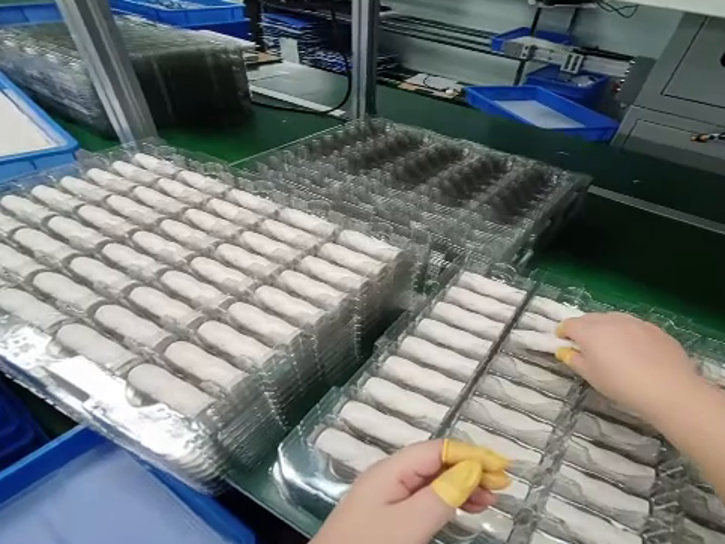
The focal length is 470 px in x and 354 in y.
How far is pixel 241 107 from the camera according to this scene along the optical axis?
3.557 ft

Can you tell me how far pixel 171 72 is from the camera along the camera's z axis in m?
0.996

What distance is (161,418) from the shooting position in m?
0.392

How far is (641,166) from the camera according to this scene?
1.290m

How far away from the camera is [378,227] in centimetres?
54.8

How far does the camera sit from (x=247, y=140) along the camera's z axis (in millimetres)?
1084

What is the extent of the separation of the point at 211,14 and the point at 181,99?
1.208m

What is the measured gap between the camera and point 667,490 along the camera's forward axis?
0.363 metres

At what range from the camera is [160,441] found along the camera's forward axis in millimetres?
389

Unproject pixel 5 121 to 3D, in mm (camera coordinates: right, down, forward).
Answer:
(-693, -399, 1016)

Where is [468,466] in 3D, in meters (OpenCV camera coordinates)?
(0.066, 0.154, 0.282)

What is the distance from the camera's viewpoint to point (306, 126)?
1.124 m

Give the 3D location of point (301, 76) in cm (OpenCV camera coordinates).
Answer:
(-18.8, -86.7, 155.8)
